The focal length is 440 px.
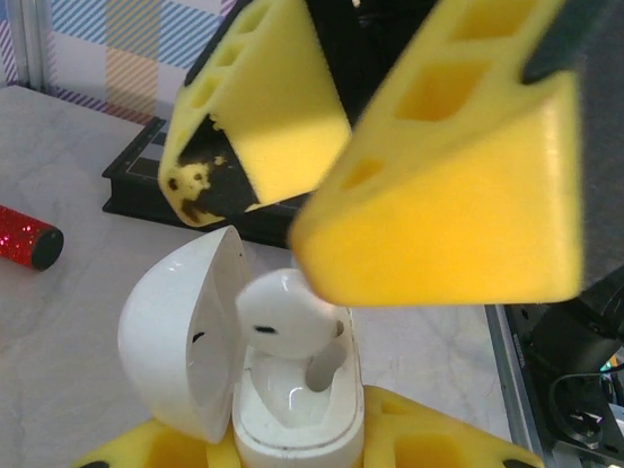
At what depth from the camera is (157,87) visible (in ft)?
2.303

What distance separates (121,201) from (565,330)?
1.428 ft

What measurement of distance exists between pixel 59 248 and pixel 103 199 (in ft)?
0.367

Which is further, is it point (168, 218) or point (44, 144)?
point (44, 144)

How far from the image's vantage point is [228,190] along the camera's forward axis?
0.350ft

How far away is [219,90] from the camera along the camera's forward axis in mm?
102

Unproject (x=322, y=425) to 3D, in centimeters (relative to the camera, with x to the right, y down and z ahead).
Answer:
(0.1, 2.7, 6.0)

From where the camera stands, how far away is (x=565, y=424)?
34.9cm

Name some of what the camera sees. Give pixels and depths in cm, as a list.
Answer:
- white earbud (284,314): 7.0 cm

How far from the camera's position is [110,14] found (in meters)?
0.660

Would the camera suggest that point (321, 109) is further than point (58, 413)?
No

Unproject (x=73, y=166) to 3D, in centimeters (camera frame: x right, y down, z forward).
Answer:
(-27.8, -7.9, 50.9)

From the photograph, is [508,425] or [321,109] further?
[508,425]

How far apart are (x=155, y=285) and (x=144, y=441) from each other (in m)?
0.023

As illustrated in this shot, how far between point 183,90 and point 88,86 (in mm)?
721

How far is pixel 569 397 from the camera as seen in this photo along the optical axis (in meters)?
0.378

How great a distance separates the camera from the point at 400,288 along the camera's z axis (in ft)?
0.199

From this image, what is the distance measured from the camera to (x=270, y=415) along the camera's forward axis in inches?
2.47
